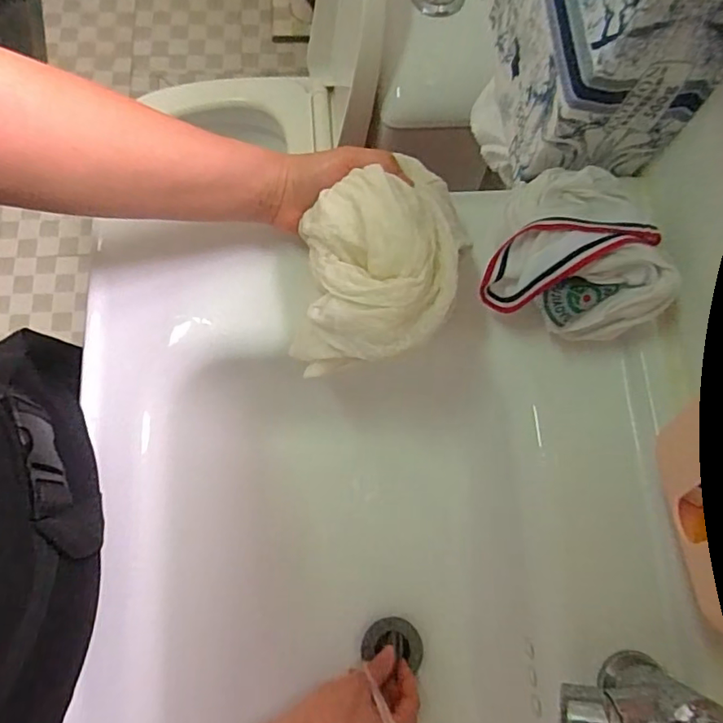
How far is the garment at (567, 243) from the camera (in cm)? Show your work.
Edge pixels: (479, 284), (680, 284)
True size: about 15.2 cm
Apparent size = 680 - 479 = 201 px
Focal length: about 550 px
Distance from the camera = focal length * true size / apparent size = 550 * 15.2 / 201 = 41.6 cm
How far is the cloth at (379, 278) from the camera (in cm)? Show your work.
Edge pixels: (394, 154), (394, 356)
True size: about 15.0 cm
Apparent size = 356 - 154 = 202 px
Distance from the camera = focal length * true size / apparent size = 550 * 15.0 / 202 = 40.8 cm
